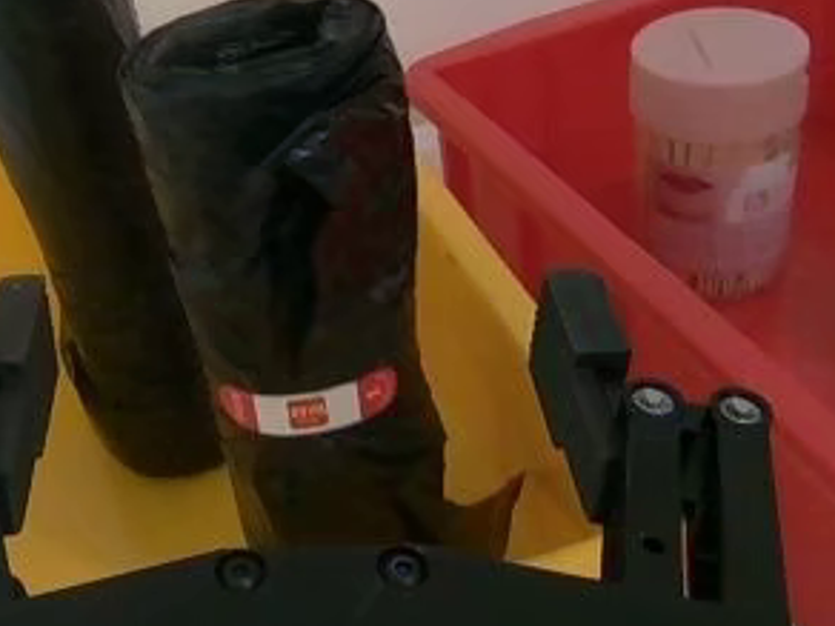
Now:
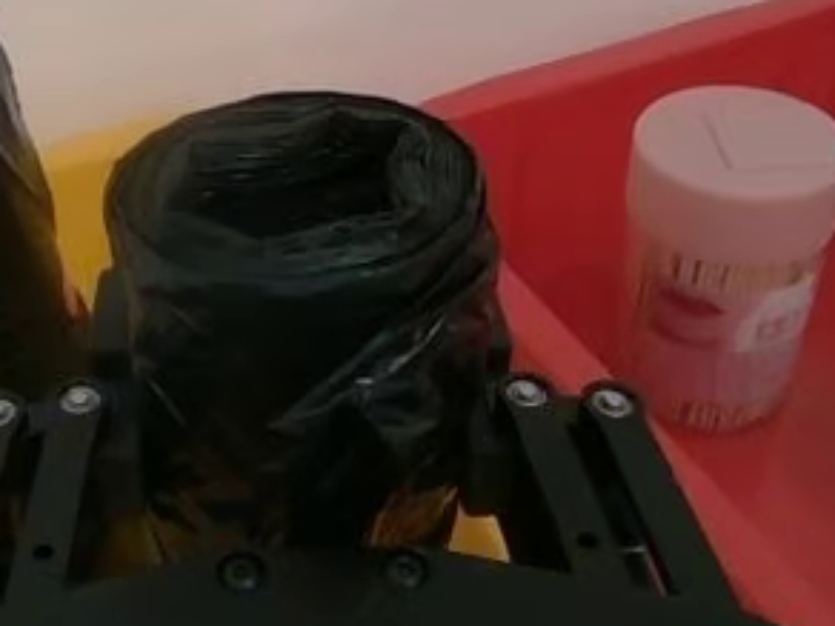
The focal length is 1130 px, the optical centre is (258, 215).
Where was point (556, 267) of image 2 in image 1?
[587, 184]
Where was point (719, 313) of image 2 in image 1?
[709, 187]
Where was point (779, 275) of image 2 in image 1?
[756, 152]
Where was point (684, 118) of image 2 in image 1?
[672, 30]
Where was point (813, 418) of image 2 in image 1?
[806, 287]
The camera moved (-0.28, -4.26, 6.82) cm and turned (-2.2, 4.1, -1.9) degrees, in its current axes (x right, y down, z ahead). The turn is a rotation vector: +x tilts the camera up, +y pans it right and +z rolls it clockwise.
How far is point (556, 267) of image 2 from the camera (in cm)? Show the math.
Match in image 1: (587, 184)
Lens distortion: small
With the camera's turn undone = (587, 184) rotated by (2.2, -4.1, 1.9) degrees = (503, 151)
Parallax in y = 151 − 267 = -116 px
Pixels from centre = 151 − 215 = -64 px
Depth = (focal length × move down − pixels from centre × move ahead) ÷ parallax = (1130 × (-4.26) − (-64) × 6.82) ÷ (-116) = (-4813.8 − (-436.48)) ÷ (-116) = -4377.32 ÷ (-116) = 37.7 cm
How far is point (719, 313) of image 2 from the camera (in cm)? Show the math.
Match in image 1: (709, 187)
Lens distortion: small
With the camera's turn undone = (709, 187) rotated by (2.2, -4.1, 1.9) degrees = (620, 158)
Parallax in y = 158 − 313 = -155 px
Pixels from centre = 158 − 215 = -57 px
Depth = (focal length × move down − pixels from centre × move ahead) ÷ parallax = (1130 × (-4.26) − (-57) × 6.82) ÷ (-155) = (-4813.8 − (-388.74)) ÷ (-155) = -4425.06 ÷ (-155) = 28.5 cm
